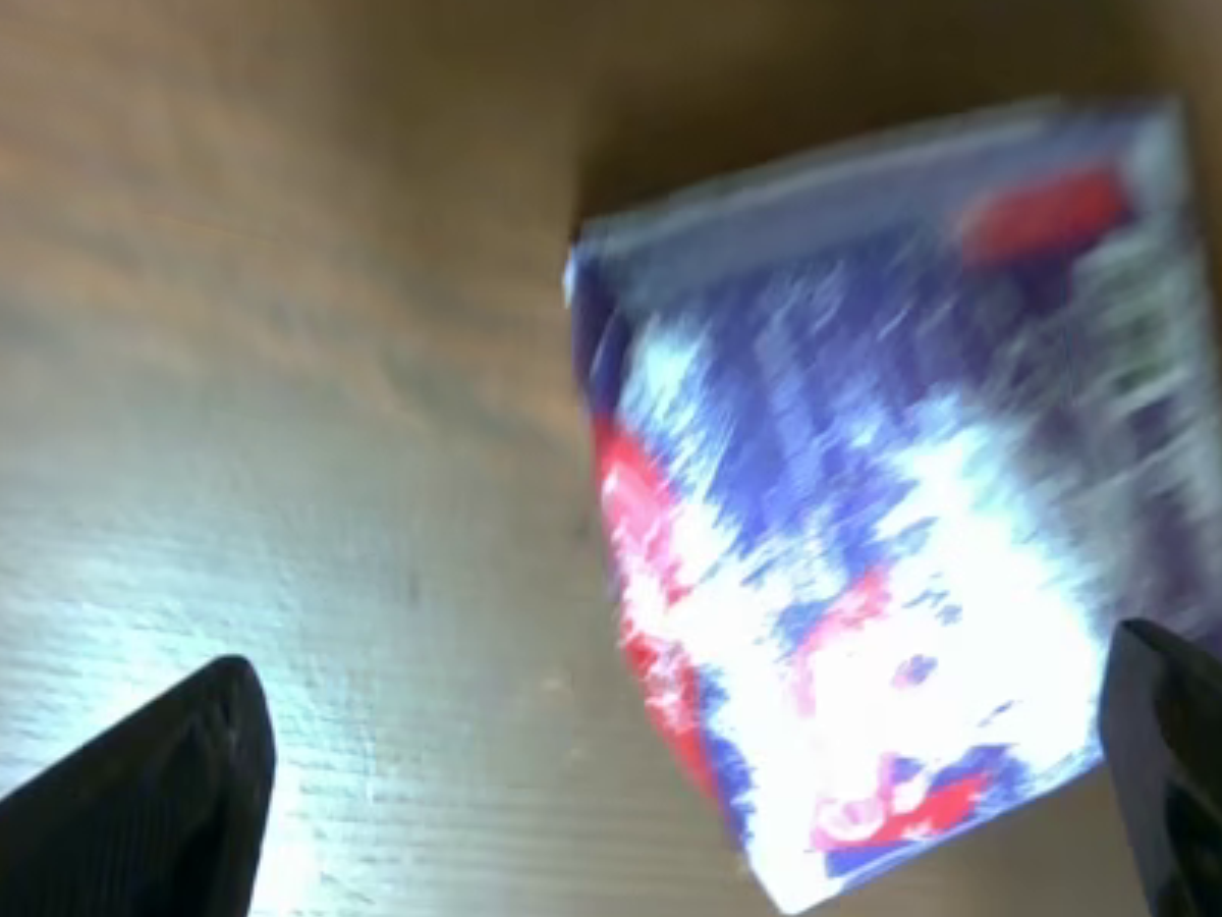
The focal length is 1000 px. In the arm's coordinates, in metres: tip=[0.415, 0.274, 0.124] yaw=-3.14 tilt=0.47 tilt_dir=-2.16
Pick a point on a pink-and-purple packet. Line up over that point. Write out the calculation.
Pink-and-purple packet: at (896, 356)
Where the gripper would land: (499, 497)
Error right in the picture ≈ 0.064 m
Error up in the picture ≈ 0.034 m
Picture right, in the arm's axes = (cos(yaw), sin(yaw)) = (cos(-3.14), sin(-3.14)) = (-1.000, -0.002)
Picture up, in the arm's axes = (-sin(yaw), cos(yaw)) = (0.002, -1.000)
Move = error right × picture right + error up × picture up = 0.064 × (-1.000, -0.002) + 0.034 × (0.002, -1.000) = (-0.064, -0.034) m
Target = tip + move = (0.415, 0.274) + (-0.064, -0.034) = (0.351, 0.240) m
Length of the move = √((-0.064)² + (-0.034)²) = 0.072 m
Lined up already (within 0.02 m)? 0.072 ≥ 0.02, so no
